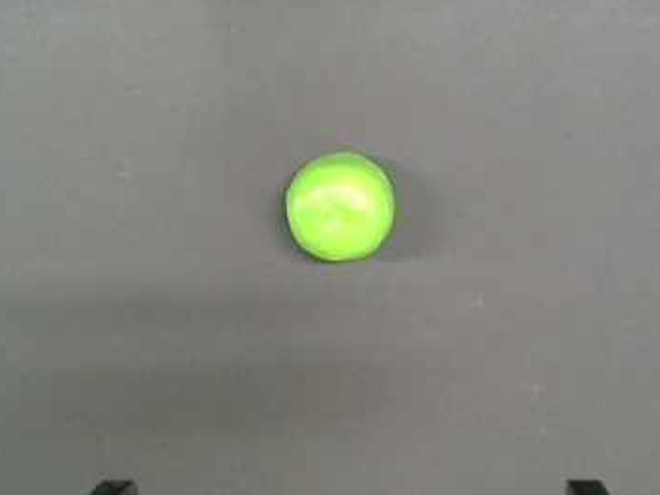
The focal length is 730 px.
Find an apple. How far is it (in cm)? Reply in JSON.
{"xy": [338, 207], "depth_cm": 49.1}
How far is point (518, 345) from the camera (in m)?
0.587
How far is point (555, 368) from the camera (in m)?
0.591
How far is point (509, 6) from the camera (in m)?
0.535
